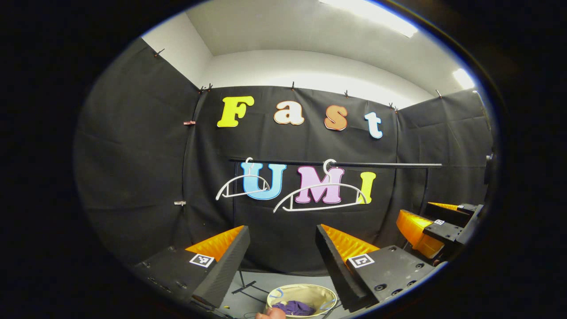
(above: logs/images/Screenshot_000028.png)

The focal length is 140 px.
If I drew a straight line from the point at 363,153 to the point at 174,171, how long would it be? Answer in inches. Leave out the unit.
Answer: 57.3
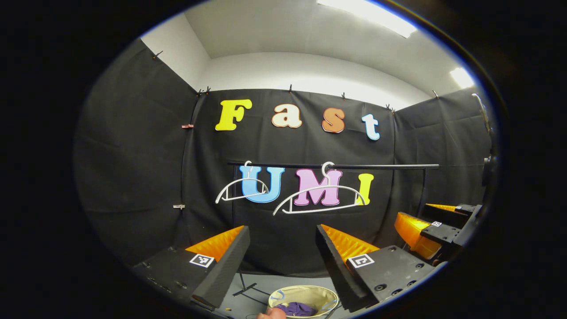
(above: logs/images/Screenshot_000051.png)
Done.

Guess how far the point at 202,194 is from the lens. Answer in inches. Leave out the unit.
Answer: 37.4
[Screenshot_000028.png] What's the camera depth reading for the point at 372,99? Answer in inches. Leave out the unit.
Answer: 39.6
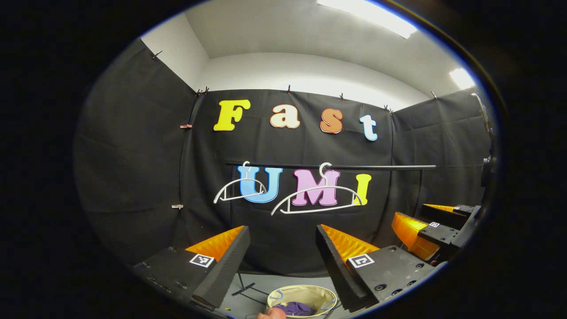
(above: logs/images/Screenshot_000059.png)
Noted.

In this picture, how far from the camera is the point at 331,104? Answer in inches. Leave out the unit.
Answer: 39.1
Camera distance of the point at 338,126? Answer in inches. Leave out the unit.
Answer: 38.9
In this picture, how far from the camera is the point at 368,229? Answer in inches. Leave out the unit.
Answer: 34.2
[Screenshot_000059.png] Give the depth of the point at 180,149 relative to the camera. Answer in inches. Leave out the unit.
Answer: 37.5
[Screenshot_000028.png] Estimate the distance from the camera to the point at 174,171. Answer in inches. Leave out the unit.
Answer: 34.8
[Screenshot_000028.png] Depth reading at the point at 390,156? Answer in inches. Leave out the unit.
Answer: 35.3
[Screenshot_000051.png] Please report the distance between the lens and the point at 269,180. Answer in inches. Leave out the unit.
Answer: 37.3
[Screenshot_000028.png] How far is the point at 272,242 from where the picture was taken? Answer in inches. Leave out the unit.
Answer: 33.8
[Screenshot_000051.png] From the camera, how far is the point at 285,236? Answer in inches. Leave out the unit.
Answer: 33.6
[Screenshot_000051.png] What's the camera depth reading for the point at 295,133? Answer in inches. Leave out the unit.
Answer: 38.5
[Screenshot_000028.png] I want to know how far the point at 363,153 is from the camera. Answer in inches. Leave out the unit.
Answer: 36.4
